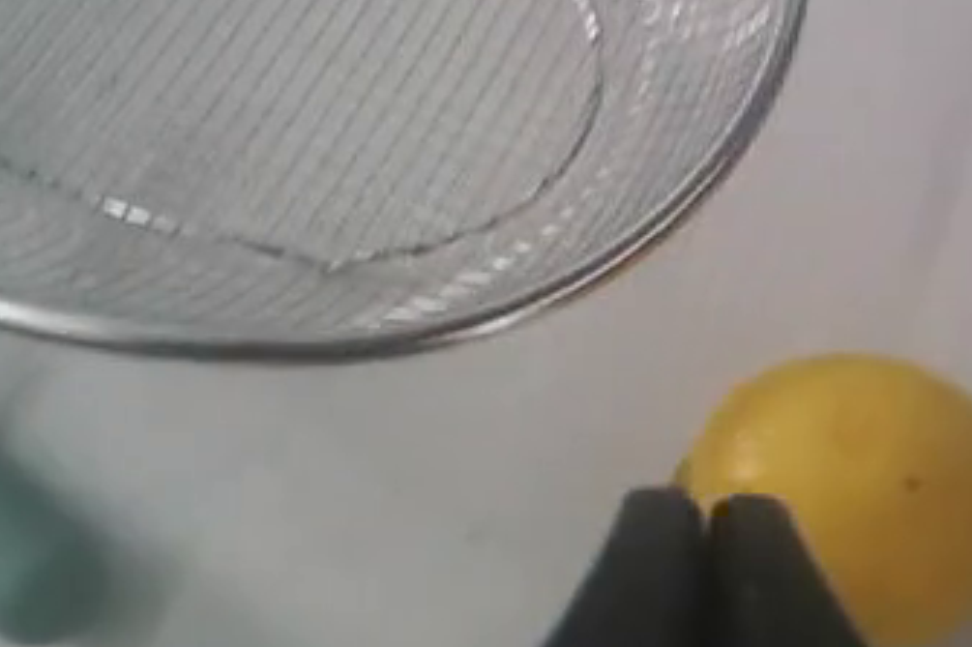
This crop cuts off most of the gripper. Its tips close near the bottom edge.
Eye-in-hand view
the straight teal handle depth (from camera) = 28.9 centimetres
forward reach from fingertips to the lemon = 12.7 centimetres
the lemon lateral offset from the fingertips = right by 3.4 centimetres
